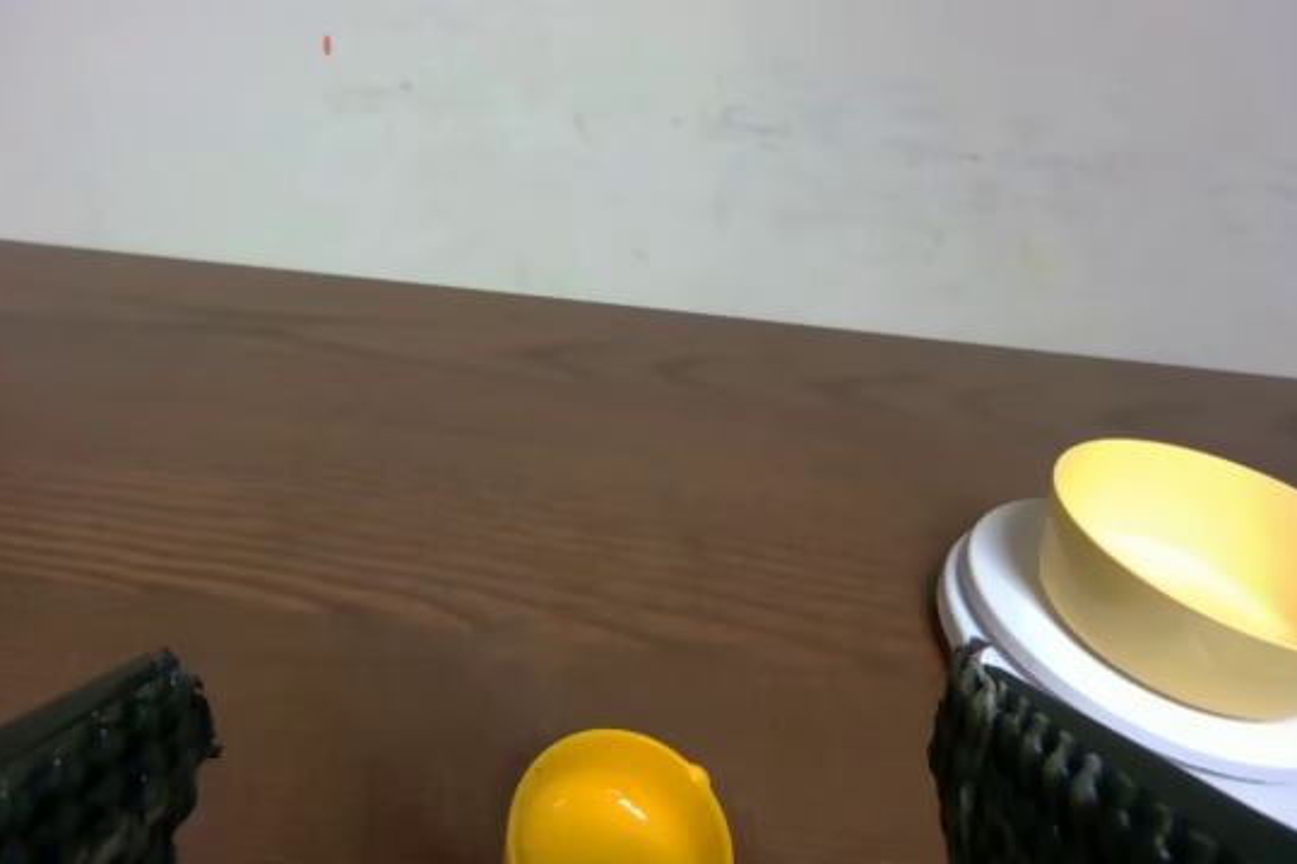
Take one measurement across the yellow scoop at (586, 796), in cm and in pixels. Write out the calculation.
True size: about 5.8 cm
Edges: (516, 796), (713, 796)
Apparent size = 713 - 516 = 197 px
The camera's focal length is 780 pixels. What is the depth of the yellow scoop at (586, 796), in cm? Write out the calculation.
Distance = focal length * true size / apparent size = 780 * 5.8 / 197 = 23.0 cm
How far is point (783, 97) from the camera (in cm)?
52.0
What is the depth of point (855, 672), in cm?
31.4
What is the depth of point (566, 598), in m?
0.334
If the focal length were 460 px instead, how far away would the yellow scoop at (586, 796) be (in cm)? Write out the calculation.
Distance = focal length * true size / apparent size = 460 * 5.8 / 197 = 13.5 cm
